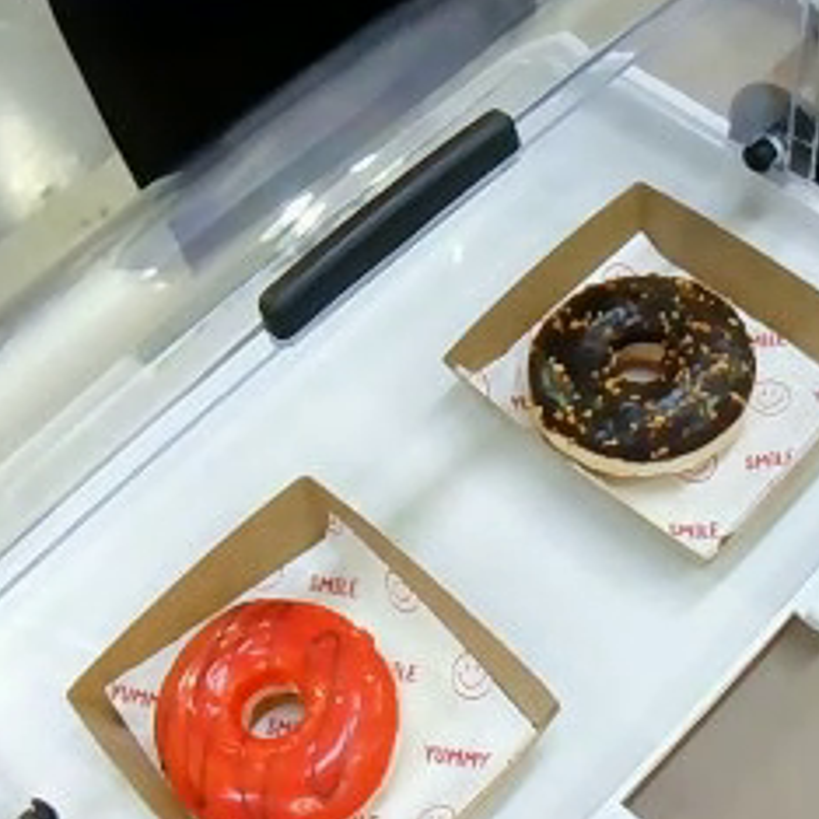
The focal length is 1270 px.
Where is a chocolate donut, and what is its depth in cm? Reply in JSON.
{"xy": [642, 362], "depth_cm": 51.5}
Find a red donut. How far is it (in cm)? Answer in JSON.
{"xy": [271, 785], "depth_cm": 42.6}
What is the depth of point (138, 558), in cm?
50.2
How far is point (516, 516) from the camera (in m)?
0.505
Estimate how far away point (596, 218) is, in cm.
54.8
